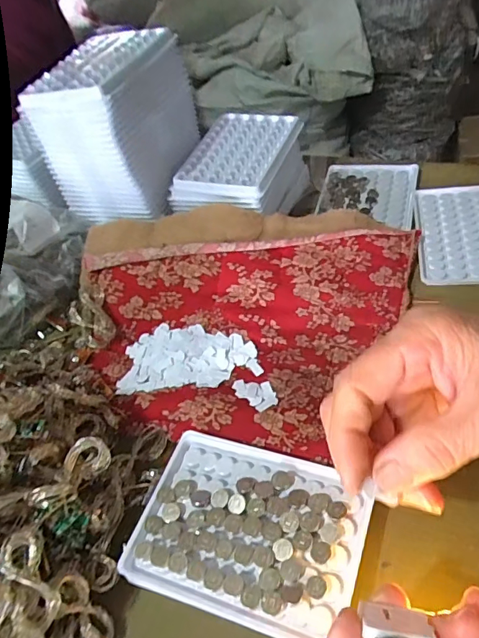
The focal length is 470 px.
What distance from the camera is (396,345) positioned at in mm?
187

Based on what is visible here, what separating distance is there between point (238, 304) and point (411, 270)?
15.0cm

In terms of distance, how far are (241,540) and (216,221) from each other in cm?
26.0

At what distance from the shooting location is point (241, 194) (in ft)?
1.383

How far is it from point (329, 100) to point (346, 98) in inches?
2.42

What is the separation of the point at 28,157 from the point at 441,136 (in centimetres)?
148.7

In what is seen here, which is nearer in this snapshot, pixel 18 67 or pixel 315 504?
pixel 315 504

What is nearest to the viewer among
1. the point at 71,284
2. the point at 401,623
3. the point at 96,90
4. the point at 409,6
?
the point at 401,623

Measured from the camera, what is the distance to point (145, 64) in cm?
41.3

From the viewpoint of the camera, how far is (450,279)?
1.274 ft

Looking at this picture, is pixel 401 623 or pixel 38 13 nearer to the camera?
pixel 401 623

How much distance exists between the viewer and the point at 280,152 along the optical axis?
0.449 meters

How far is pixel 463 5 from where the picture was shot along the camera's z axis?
1494mm

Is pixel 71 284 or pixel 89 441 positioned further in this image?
pixel 71 284

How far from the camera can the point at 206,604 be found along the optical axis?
0.243 meters

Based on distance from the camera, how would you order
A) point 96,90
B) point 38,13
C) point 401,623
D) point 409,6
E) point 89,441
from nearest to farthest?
point 401,623 → point 89,441 → point 96,90 → point 38,13 → point 409,6

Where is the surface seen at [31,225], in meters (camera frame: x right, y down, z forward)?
(-0.187, -0.083, 0.436)

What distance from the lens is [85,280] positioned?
0.411 m

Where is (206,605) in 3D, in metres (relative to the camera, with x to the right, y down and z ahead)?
(-0.018, 0.156, 0.243)

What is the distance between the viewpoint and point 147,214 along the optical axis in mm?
444

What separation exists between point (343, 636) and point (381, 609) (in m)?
0.022

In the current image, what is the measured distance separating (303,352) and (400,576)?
16.8cm

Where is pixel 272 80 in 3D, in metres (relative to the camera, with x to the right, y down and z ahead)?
(0.099, -0.692, 1.414)
